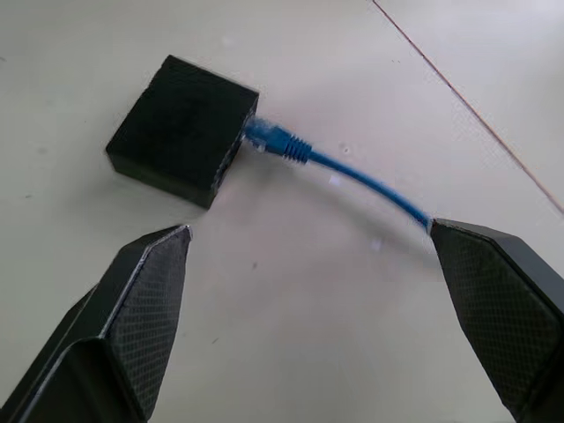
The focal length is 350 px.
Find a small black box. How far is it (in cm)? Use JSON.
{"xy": [177, 141], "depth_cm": 14.1}
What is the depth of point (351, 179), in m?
0.167
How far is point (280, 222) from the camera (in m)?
0.153
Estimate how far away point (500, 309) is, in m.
0.070
